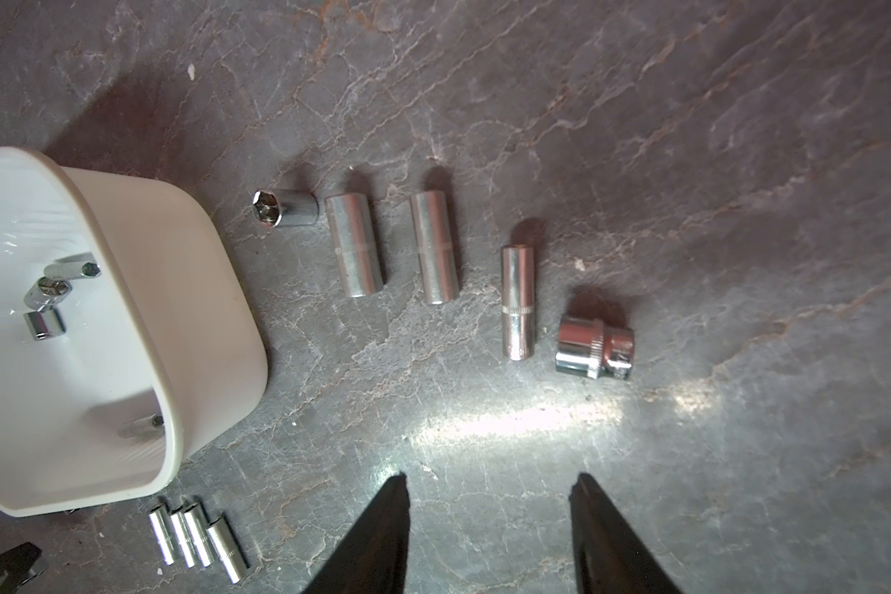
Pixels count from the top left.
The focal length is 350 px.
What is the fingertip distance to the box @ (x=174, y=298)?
18.1 cm
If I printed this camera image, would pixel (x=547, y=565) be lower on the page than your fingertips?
yes
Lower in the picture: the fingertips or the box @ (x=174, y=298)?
the fingertips
